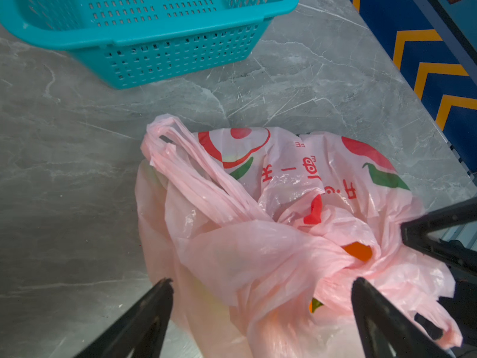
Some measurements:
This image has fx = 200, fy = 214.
Only counting the approach direction, the pink bag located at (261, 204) is forward of the fingertip plane by 0.055 m.
From the hand camera's perspective, the pink bag is offset from the gripper centerline by 0.008 m up.
